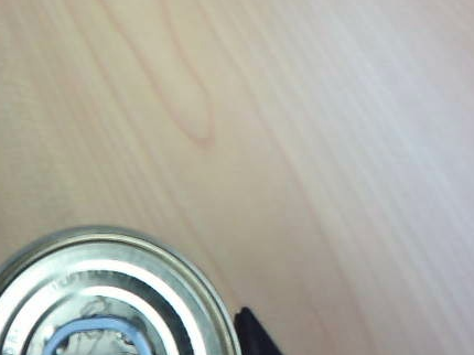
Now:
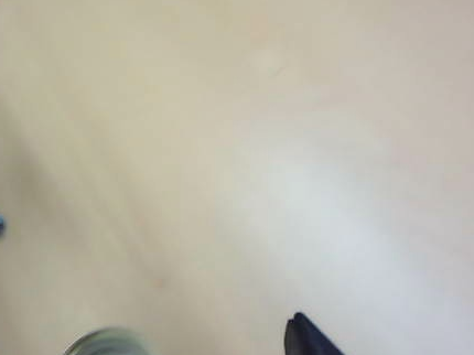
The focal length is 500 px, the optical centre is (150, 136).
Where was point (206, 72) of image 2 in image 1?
out of view
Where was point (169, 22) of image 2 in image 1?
out of view
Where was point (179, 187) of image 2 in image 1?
out of view
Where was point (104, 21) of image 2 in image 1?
out of view
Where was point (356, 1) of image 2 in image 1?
out of view
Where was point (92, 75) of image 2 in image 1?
out of view
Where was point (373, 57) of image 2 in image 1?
out of view
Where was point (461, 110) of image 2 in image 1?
out of view
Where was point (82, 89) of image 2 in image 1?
out of view
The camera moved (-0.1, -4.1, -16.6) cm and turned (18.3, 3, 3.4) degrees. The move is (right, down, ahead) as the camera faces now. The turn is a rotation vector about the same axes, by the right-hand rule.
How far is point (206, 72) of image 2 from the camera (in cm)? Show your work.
Same point in image 1: out of view, so can't triangulate
Depth by eye ≈ 45.3 cm
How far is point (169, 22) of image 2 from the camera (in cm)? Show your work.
Same point in image 1: out of view, so can't triangulate
Depth by eye ≈ 49.2 cm
